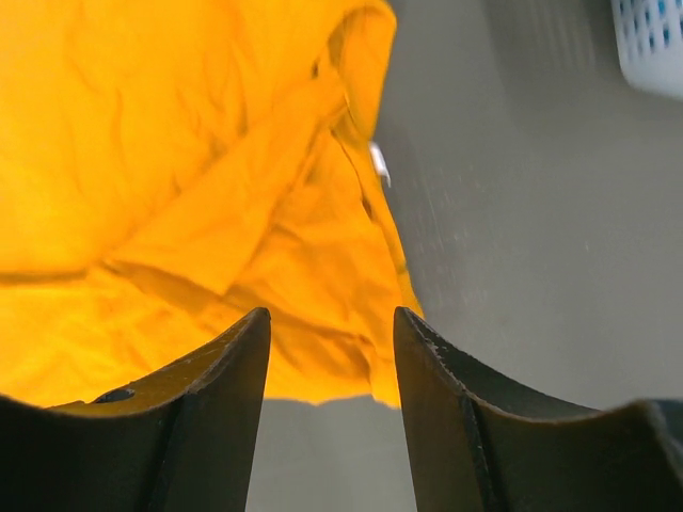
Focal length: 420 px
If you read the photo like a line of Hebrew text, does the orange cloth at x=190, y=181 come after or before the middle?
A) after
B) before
A) after
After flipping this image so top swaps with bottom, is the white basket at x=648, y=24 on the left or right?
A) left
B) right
B) right
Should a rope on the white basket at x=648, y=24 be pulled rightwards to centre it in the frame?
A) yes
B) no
B) no
